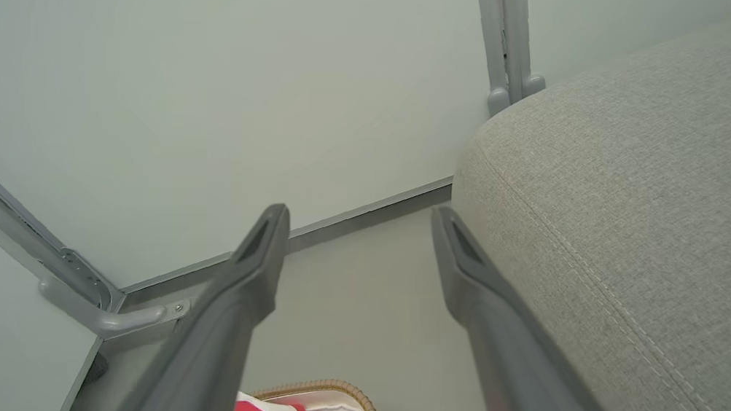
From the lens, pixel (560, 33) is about 64 cm away.
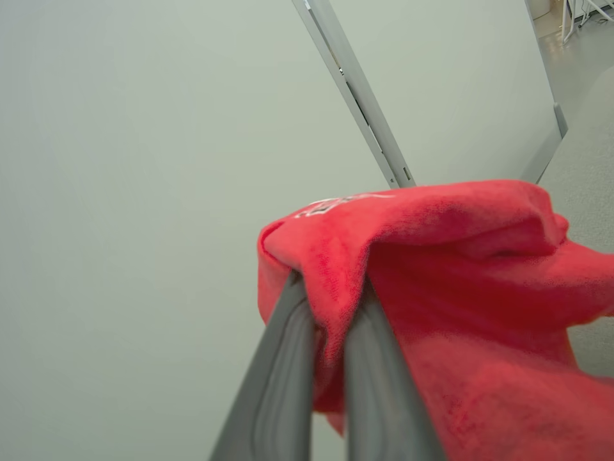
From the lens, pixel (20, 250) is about 38 cm away.
